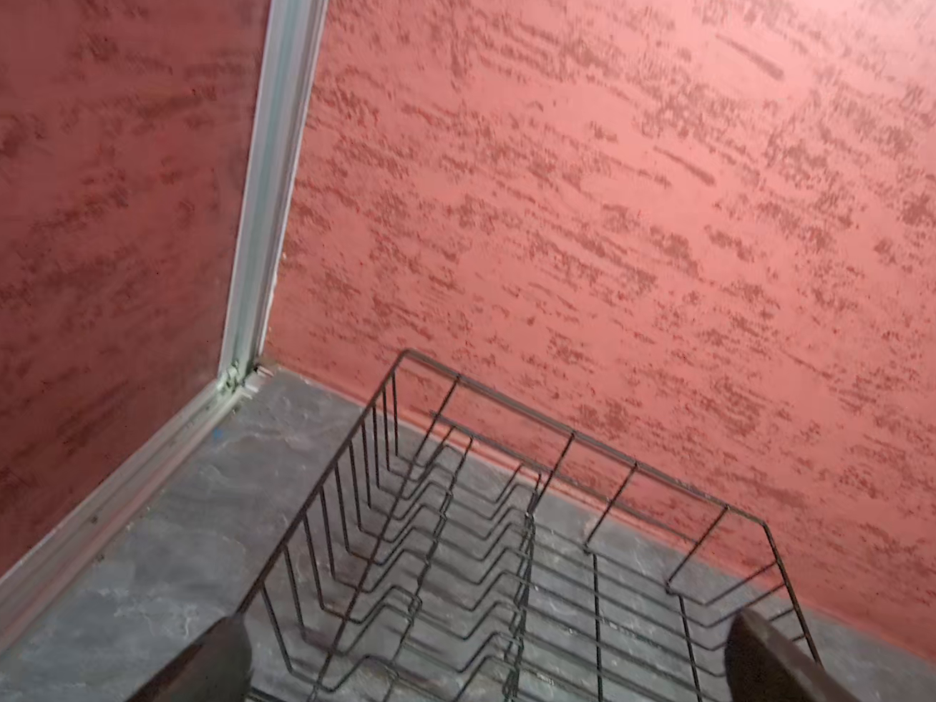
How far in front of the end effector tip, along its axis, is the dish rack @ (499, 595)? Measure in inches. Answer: It's 10.5 in.
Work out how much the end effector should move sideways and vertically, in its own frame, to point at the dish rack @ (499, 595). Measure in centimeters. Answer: It's 1.3 cm to the right and 31.9 cm down in the gripper's frame.
